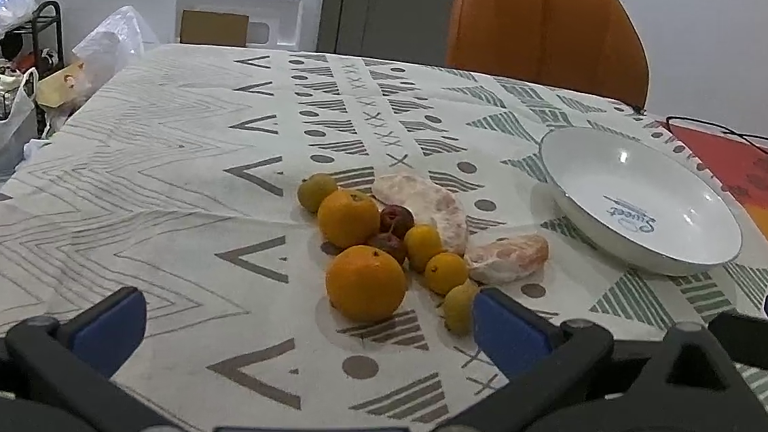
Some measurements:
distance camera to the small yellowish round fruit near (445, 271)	0.282 metres
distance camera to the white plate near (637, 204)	0.397 metres
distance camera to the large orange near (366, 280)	0.255 metres
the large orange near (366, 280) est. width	0.043 metres
